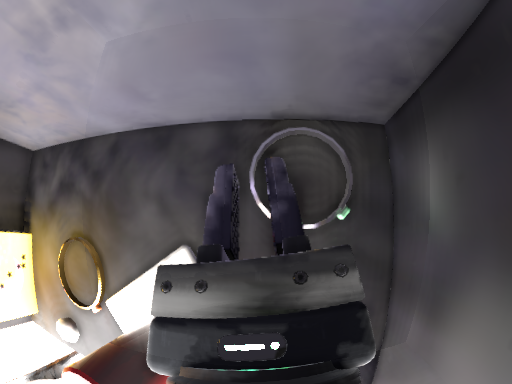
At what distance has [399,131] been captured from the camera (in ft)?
0.397

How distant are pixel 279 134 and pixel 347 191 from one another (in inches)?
2.24

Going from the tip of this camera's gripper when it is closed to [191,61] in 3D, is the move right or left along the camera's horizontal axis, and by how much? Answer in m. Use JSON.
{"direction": "left", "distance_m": 0.028}

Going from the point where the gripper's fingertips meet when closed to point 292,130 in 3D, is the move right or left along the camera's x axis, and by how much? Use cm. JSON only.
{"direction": "right", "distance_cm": 2.7}

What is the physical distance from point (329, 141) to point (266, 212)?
63mm

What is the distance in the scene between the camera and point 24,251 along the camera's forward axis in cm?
14.7

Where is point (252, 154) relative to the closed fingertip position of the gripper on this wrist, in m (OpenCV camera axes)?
(0.000, -0.013, 0.018)

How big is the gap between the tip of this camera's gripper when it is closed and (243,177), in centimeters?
1.7

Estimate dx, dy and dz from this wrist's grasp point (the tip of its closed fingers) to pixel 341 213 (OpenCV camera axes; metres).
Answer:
(0.055, 0.025, -0.001)

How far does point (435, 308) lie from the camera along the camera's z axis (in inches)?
2.88

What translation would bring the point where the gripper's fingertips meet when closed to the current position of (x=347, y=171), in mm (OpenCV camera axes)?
(62, -1, 6)

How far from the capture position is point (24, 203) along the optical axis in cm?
17.1

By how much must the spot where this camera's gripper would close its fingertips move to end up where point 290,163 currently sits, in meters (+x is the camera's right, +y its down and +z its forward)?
(0.025, -0.007, 0.014)

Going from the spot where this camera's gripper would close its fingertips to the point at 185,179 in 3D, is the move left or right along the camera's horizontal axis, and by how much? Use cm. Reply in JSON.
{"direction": "left", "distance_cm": 4.7}

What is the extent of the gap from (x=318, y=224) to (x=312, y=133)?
0.196 ft

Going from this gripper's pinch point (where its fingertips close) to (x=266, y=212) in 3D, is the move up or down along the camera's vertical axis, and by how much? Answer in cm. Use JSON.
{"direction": "down", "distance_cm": 2.5}

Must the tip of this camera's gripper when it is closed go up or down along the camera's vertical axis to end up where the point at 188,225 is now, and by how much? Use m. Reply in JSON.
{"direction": "down", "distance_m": 0.035}

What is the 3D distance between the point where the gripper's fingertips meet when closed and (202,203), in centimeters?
4.2

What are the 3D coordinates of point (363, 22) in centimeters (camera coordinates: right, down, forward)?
(4.1, -6.5, 6.0)

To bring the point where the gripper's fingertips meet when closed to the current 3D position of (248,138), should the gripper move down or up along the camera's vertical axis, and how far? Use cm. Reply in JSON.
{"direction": "up", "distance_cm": 2.5}
